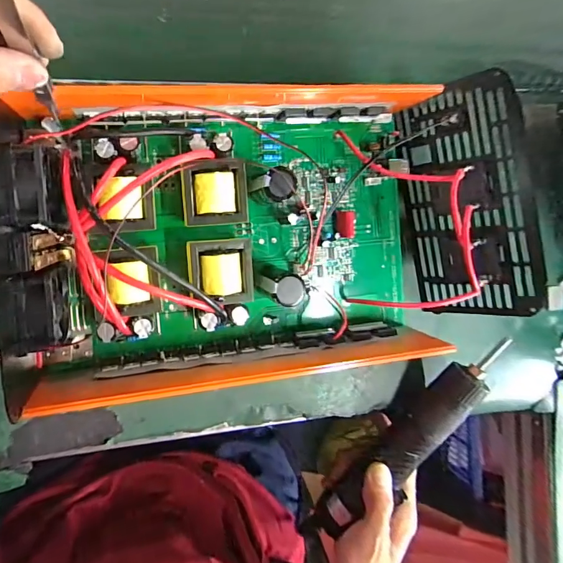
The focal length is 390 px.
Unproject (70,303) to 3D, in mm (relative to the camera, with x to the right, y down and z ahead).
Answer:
(-153, 15, 267)

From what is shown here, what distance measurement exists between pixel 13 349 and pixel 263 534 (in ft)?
1.17

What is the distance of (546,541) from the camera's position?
18.07 inches

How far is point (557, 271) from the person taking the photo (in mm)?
429

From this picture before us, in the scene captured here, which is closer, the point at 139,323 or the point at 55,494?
the point at 139,323

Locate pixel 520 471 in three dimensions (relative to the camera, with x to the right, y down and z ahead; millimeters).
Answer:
(237, 188, 472)

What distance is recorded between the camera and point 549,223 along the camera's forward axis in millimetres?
419

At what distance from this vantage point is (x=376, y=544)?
0.36 meters

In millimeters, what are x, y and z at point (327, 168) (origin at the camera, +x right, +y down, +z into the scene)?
(35, -94, 317)

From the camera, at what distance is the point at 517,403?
43.9cm

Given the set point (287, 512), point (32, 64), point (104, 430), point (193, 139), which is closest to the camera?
point (32, 64)

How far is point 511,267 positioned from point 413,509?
219 millimetres

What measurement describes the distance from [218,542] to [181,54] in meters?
1.36

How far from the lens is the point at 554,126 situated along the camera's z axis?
0.39 m

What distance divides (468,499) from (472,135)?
879mm

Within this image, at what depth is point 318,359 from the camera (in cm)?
30.6

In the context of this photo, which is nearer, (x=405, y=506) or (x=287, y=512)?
(x=405, y=506)

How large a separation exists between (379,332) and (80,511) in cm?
33.2

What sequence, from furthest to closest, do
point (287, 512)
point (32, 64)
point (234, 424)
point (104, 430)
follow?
point (287, 512), point (234, 424), point (104, 430), point (32, 64)

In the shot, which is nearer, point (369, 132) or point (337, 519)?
point (369, 132)

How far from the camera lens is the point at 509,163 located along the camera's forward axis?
1.008 ft

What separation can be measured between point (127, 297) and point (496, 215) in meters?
0.28

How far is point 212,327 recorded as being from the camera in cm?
28.1
